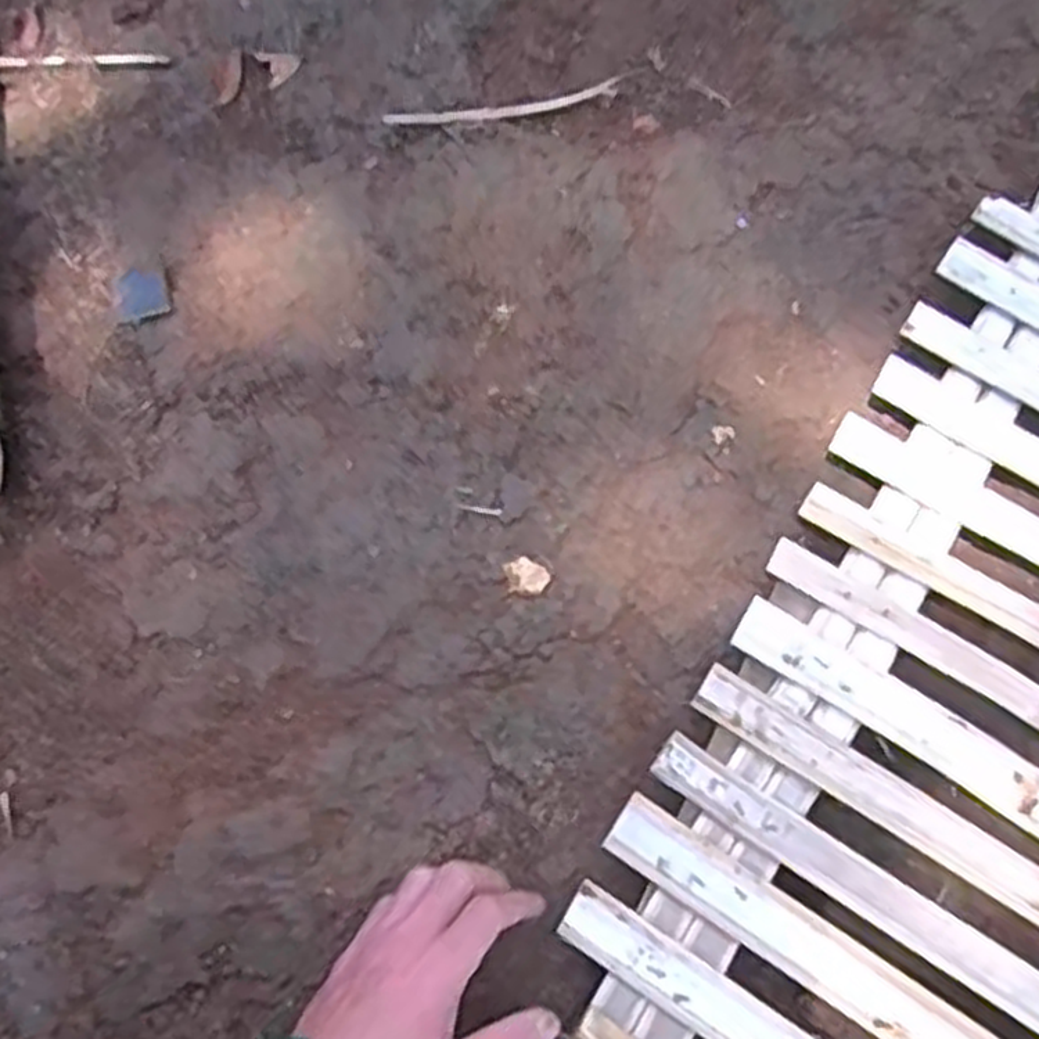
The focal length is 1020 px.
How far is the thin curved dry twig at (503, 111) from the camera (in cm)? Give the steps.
Endpoints: (383, 124), (618, 85)
Real size ≈ 18.5 cm
Size in the image = √((618 − 383)² + (124 − 85)²) = 238 px
Distance = focal length × real size ÷ size in the image = 1020 × 18.5 ÷ 238 = 79.3 cm
